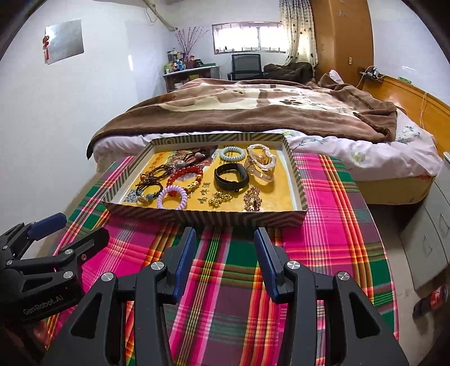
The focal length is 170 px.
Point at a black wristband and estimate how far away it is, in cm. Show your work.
Location: (225, 184)
Edge pixels: (216, 183), (246, 171)
Size in pixels = √((246 − 216)² + (183 − 171)²) = 32 px
Real size ≈ 5.4 cm
Depth = focal length × real size / size in pixels = 170 × 5.4 / 32 = 28.7 cm
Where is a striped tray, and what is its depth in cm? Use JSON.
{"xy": [274, 219], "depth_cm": 21.1}
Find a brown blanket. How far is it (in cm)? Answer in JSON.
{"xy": [285, 111], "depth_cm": 73.8}
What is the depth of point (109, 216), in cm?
26.8
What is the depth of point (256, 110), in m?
0.725
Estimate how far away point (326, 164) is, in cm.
32.0
